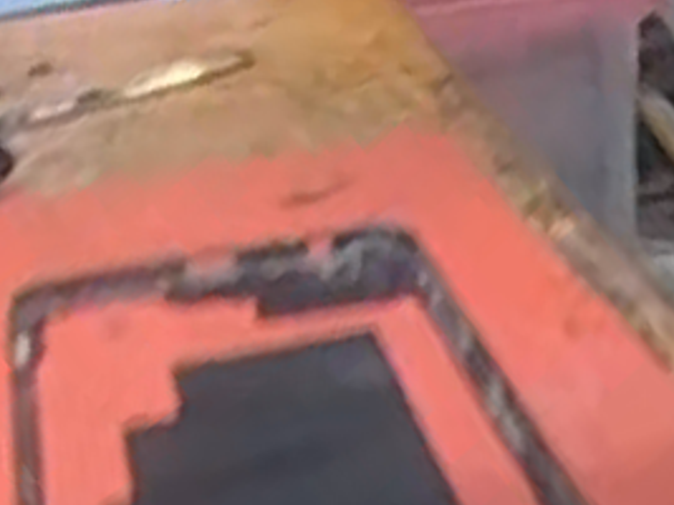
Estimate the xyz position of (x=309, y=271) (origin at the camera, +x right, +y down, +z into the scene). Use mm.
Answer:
(-5, 3, 336)

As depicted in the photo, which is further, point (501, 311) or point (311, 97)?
point (311, 97)

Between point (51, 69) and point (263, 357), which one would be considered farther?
point (51, 69)

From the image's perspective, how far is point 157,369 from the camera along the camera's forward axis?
0.31m

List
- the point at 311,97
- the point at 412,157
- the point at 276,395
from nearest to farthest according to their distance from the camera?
the point at 276,395 → the point at 412,157 → the point at 311,97

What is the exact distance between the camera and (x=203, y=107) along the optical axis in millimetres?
458

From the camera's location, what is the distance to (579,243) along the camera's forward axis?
0.35 metres

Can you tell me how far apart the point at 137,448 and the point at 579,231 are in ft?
0.36

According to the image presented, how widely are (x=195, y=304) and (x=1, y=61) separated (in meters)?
0.20

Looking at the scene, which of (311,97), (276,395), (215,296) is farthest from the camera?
(311,97)

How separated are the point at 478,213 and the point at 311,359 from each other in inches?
2.92

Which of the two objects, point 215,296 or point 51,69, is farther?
point 51,69

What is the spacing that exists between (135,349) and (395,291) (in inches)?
1.80

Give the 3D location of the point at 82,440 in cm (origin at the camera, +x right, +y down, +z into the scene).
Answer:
(-3.9, 2.9, 28.8)

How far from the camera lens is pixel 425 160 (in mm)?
401

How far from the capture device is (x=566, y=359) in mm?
297

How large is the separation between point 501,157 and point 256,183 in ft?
0.18

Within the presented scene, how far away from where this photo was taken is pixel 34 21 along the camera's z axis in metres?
0.54

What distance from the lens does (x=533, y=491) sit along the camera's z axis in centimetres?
25.5

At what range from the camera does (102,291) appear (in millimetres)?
333

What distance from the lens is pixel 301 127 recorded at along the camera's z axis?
434 millimetres

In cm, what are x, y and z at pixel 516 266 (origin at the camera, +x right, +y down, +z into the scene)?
(3.1, 0.3, 33.6)

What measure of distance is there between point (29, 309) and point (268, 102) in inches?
5.59
